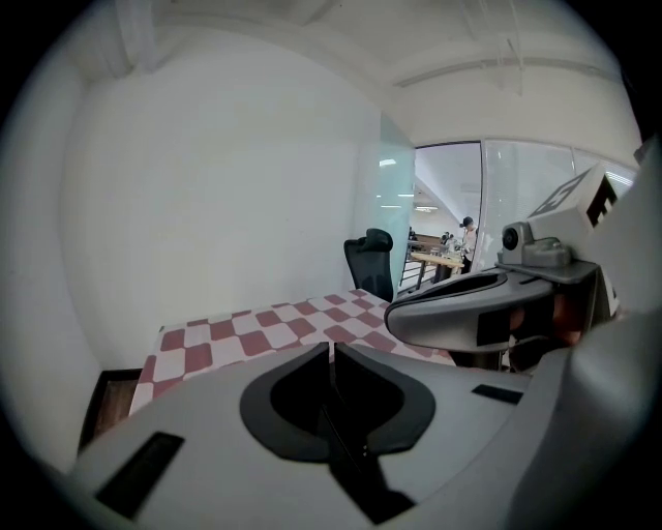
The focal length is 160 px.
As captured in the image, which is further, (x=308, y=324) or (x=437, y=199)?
(x=437, y=199)

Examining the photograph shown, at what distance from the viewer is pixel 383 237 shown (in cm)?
101.9

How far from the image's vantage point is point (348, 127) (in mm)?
999

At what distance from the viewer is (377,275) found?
108.9cm

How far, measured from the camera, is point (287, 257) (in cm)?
103.4

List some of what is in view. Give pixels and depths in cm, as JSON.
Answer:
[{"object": "red-and-white checked cloth", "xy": [238, 330], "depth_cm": 36.9}, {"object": "black office chair", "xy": [370, 263], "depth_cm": 105.5}]

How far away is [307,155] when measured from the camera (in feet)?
2.98

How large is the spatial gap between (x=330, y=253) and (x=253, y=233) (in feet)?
1.96

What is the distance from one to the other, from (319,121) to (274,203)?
0.68 metres

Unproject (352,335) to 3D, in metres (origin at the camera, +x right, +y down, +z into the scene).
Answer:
(0.066, 0.186, 0.408)

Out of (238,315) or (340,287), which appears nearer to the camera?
(238,315)

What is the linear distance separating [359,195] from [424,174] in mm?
1331

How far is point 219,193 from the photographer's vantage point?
686mm

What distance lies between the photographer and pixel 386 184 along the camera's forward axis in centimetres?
138.7

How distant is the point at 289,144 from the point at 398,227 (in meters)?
1.39

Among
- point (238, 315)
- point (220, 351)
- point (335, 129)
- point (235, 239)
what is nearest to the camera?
point (220, 351)

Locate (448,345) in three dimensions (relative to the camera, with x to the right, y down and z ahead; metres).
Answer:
(0.071, 0.046, 0.074)

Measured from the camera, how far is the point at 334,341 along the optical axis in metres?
0.38
